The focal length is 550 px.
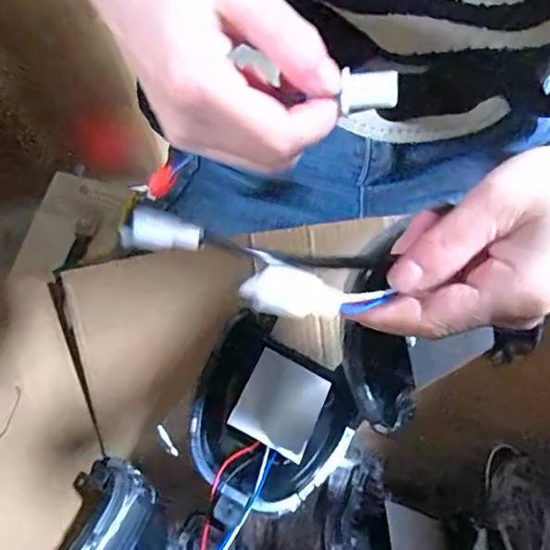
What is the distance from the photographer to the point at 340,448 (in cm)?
43.8

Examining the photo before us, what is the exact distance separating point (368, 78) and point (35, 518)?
0.38m

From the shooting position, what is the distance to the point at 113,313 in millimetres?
446

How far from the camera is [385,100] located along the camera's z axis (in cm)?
20.1

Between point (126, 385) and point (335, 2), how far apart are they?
32.6 cm

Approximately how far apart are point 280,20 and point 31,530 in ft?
1.26

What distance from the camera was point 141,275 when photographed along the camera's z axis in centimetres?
45.6

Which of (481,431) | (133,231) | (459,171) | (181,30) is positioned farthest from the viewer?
(481,431)

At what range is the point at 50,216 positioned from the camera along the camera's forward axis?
2.329ft

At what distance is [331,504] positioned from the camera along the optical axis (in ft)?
1.49

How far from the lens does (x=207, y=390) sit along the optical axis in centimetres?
43.5

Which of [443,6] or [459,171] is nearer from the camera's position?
[443,6]

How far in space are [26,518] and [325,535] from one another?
228 mm

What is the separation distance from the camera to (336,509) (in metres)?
0.45

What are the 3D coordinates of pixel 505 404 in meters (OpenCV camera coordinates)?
(0.205, 0.115, 0.489)

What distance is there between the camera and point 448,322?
0.20m

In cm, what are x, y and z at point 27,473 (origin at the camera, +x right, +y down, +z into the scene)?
(-17.9, 14.4, 39.7)

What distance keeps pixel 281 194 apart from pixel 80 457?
272 millimetres

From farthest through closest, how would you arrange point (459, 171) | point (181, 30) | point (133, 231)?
point (459, 171)
point (133, 231)
point (181, 30)

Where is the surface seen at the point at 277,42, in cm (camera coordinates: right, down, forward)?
(0.1, -8.3, 19.4)

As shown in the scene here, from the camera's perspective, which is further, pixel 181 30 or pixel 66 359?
pixel 66 359

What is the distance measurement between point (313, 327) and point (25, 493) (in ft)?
0.85

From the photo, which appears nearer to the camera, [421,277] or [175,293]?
[421,277]
